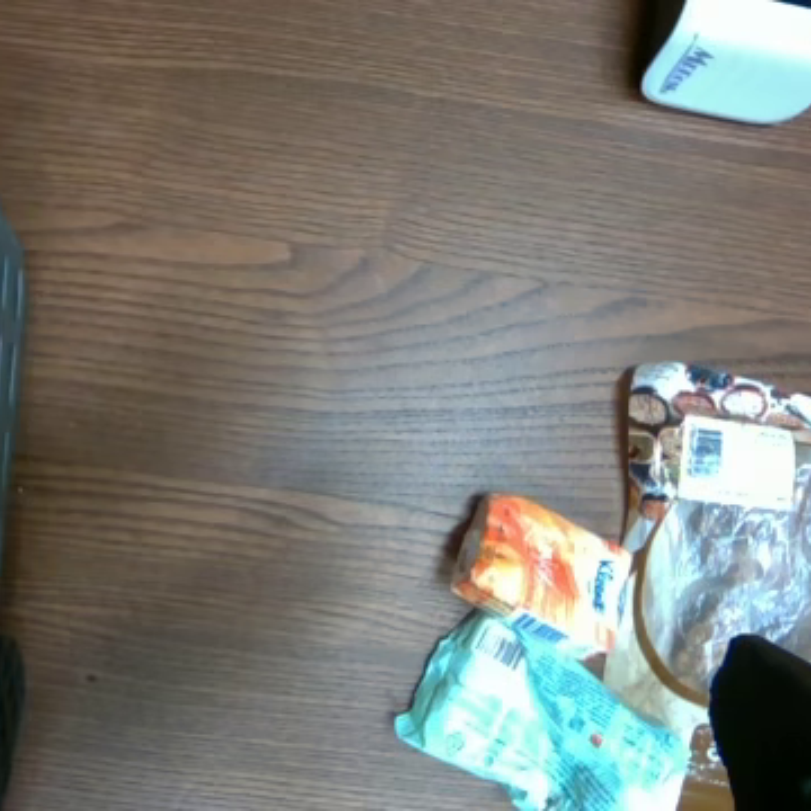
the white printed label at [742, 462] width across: 0.049 metres.
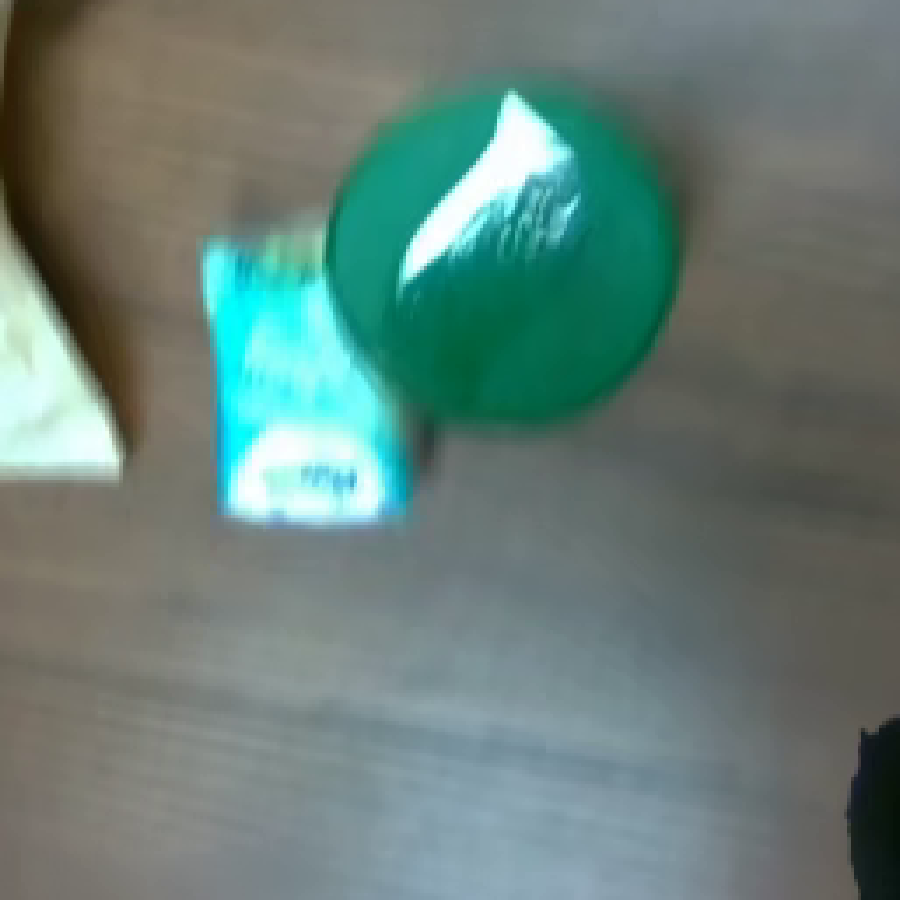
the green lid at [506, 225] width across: 0.063 metres.
